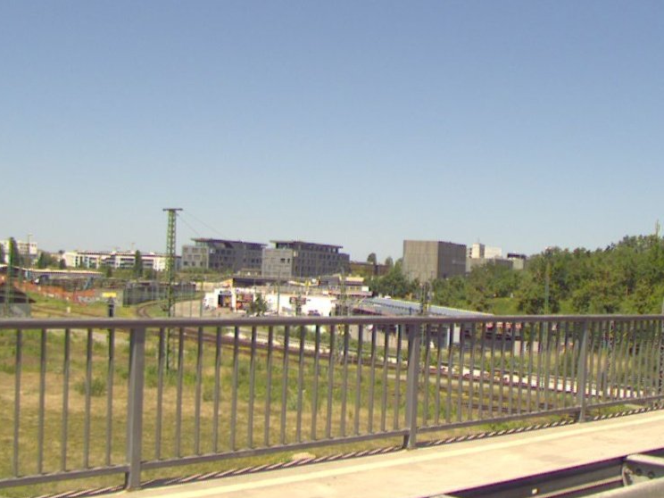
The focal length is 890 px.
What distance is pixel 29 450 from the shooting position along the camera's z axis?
145 feet

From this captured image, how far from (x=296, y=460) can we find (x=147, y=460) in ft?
24.1

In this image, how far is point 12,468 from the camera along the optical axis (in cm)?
4055

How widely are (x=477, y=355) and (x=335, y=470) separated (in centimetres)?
3630

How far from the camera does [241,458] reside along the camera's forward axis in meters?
44.8

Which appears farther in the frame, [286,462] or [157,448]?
[157,448]

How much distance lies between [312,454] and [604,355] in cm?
3613

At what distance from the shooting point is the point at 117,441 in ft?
156

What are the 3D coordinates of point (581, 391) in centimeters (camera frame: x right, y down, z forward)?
(234, 128, 822)

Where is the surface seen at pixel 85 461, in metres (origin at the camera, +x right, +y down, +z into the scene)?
(-11.66, 9.69, 41.54)

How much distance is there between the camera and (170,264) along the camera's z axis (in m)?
74.3

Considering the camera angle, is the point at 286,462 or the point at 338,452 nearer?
the point at 286,462

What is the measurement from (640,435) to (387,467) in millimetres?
37388

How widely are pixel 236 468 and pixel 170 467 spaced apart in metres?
3.15

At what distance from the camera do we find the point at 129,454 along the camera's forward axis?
4425cm

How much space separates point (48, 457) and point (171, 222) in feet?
111

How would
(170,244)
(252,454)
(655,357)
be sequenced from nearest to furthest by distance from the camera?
(655,357) → (252,454) → (170,244)

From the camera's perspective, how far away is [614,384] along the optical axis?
8688 mm

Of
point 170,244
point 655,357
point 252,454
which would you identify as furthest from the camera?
point 170,244

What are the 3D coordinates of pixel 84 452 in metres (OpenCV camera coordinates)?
(-12.24, 9.72, 43.51)

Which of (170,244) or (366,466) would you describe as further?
(170,244)

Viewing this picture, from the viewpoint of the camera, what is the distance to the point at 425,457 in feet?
151

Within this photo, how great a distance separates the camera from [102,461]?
137 feet
